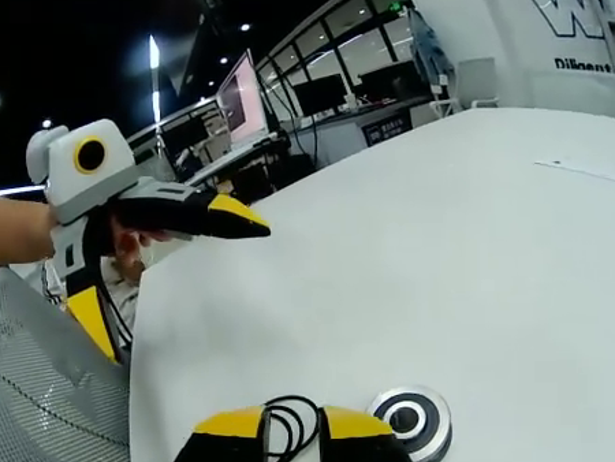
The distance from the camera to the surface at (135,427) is 0.158 m.
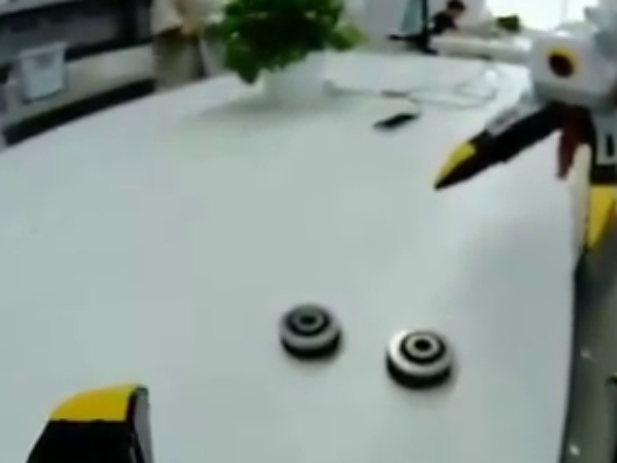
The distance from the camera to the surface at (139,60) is 2.342 m.
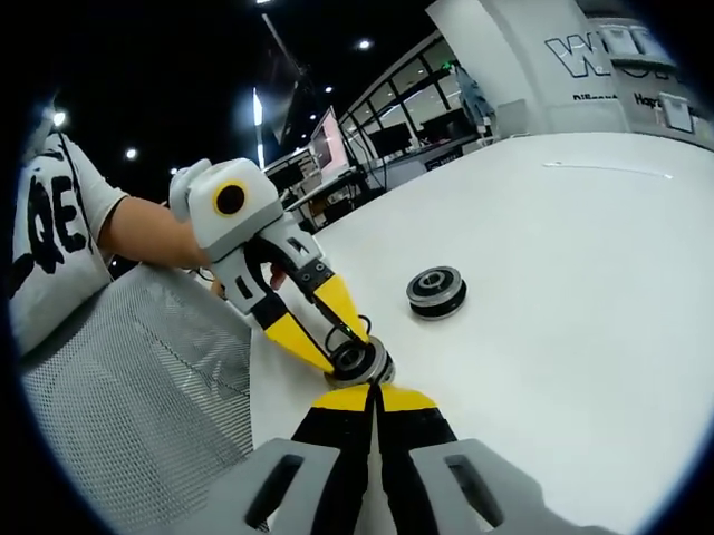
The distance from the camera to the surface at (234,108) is 2.436 m.
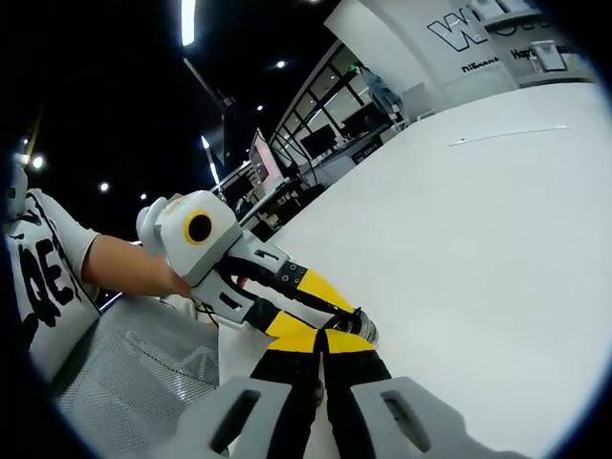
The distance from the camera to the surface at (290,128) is 4.674 m.
